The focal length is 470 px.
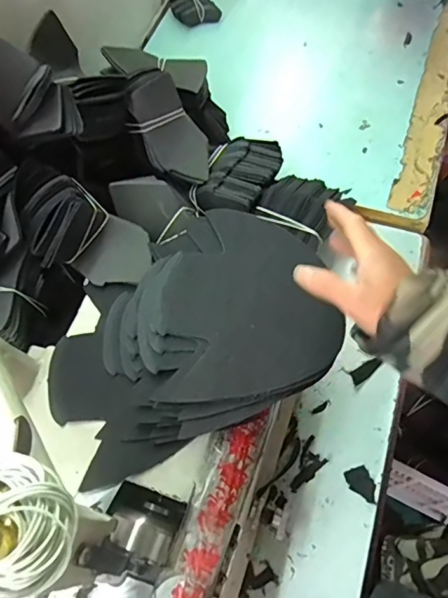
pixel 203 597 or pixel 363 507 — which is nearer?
pixel 203 597

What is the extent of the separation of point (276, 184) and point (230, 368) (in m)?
0.33

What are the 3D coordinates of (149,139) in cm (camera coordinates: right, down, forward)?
(-9.3, -19.8, 59.7)

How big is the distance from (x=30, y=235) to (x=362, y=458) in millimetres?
437

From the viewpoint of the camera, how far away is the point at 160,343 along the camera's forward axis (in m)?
0.42

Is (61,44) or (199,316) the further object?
(61,44)

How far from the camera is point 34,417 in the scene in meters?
0.44

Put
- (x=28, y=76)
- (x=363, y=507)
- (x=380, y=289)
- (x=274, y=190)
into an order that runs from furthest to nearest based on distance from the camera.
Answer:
(x=274, y=190) > (x=363, y=507) > (x=28, y=76) > (x=380, y=289)

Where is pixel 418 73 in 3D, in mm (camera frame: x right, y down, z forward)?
(331, -382, 818)

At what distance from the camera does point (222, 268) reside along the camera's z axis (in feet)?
1.44

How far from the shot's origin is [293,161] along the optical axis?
29.68 inches

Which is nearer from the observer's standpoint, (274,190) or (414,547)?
(414,547)

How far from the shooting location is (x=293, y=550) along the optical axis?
1.652 feet

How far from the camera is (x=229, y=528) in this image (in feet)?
1.29

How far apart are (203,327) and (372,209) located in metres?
0.40

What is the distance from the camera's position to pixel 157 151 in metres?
0.60

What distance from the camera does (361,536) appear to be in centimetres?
50.9

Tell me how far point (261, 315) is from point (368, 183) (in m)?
0.40

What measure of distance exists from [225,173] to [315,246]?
15.0 cm

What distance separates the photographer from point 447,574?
0.41 meters

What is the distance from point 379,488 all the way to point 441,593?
13.4 cm

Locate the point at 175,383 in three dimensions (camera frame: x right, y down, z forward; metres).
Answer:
(-0.041, 0.072, 0.396)

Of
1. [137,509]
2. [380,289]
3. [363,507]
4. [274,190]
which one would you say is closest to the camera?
[380,289]
